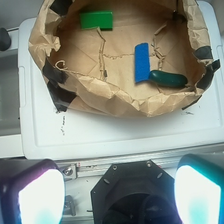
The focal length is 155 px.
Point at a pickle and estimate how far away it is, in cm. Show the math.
Location: (168, 78)
Edges: (149, 76), (186, 83)
Size in pixels = √((186 − 149)² + (83 − 76)²) = 38 px
True size ≈ 7.0 cm
Distance = focal length × true size / size in pixels = 155 × 7.0 / 38 = 28.6 cm
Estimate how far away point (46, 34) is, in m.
0.21
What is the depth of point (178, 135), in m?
0.29
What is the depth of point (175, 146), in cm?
29.0
